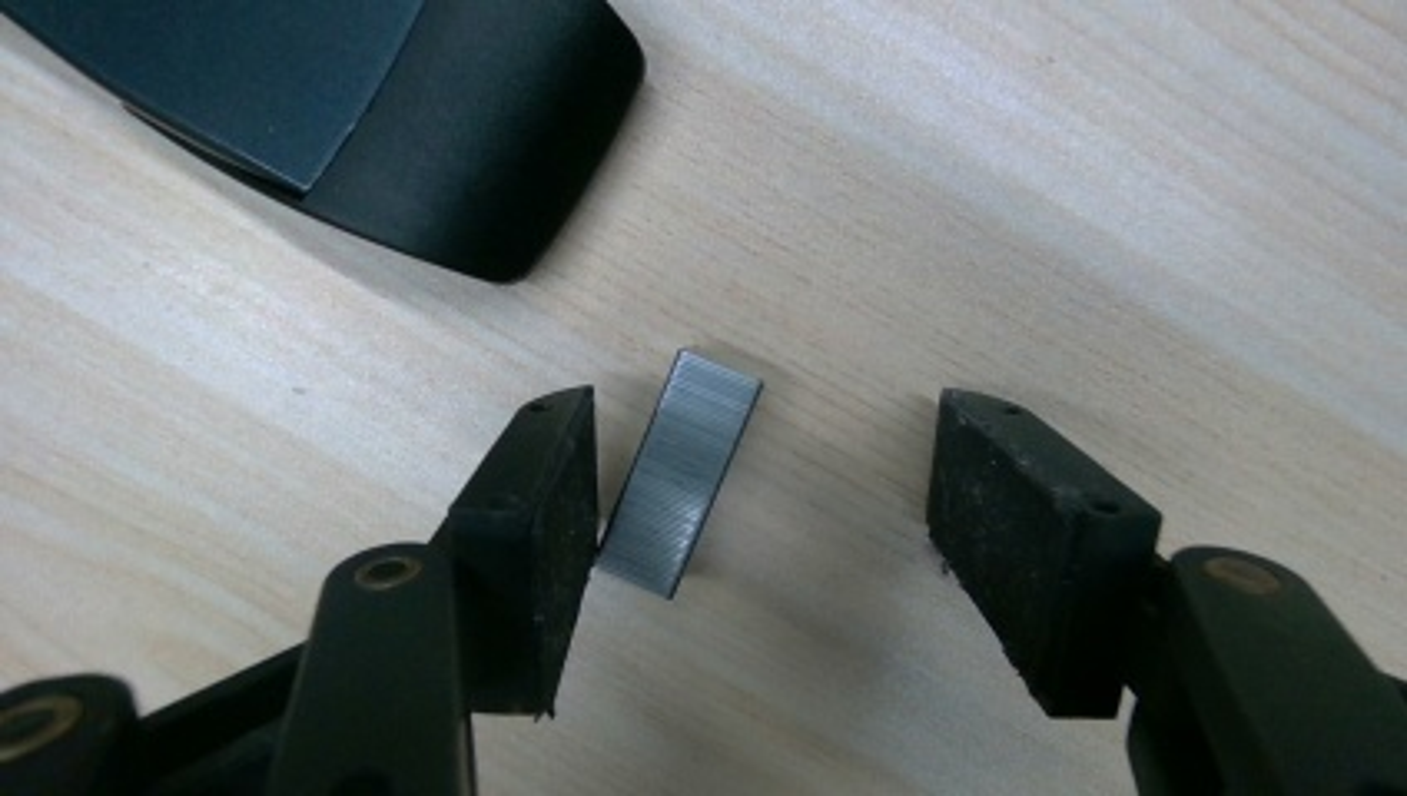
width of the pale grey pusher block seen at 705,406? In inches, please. 0.5 in
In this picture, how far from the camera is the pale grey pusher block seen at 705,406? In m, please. 0.098 m
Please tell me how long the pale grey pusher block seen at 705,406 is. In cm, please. 3.1 cm
